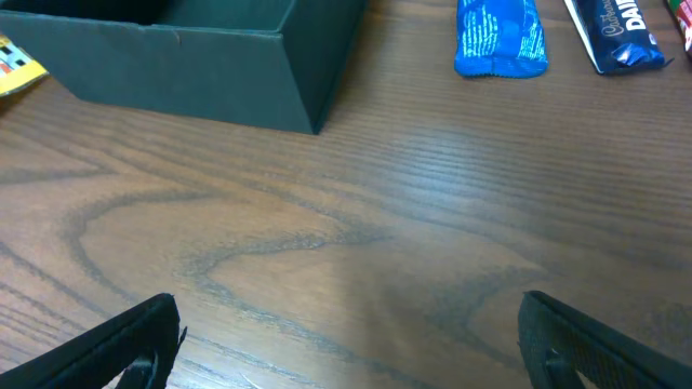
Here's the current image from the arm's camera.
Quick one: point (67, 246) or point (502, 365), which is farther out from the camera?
Point (67, 246)

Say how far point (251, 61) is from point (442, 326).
~165mm

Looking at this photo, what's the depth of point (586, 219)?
~184mm

